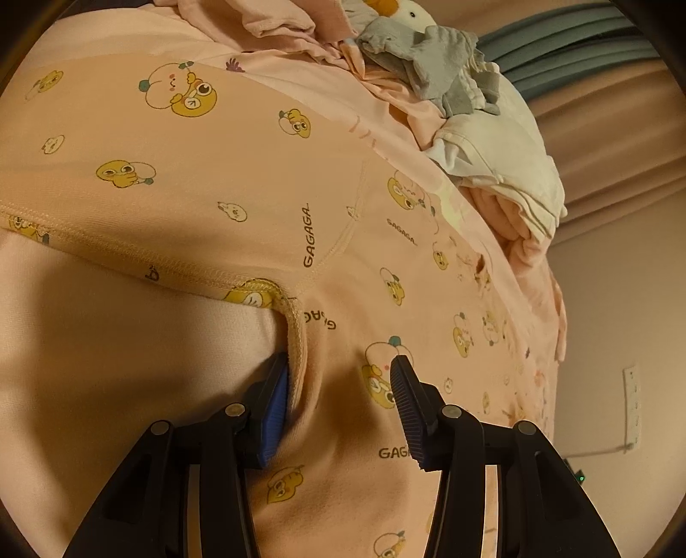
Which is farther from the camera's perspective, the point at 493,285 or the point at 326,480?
the point at 493,285

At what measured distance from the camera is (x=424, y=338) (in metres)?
0.183

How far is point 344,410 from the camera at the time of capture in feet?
0.377

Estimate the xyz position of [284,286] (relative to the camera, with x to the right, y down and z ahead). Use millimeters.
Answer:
(-24, -3, 111)

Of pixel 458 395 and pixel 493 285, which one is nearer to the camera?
pixel 458 395

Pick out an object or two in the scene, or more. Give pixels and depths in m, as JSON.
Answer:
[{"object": "cartoon-print garment", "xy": [240, 180], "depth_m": 0.110}]

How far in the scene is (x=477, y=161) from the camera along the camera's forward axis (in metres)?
0.292

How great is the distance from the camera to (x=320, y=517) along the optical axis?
0.083 m

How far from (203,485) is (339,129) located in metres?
0.224

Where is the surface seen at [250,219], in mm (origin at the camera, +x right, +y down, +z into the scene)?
(-40, -33, 110)

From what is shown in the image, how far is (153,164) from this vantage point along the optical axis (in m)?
0.080

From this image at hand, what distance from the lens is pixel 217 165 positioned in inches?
4.04

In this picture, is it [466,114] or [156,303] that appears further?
[466,114]

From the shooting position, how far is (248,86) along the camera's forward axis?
124 mm

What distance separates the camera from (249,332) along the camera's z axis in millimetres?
98

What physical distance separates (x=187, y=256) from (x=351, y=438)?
0.341ft

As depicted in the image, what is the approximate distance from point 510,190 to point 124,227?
0.408 metres

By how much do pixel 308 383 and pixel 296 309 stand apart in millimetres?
32
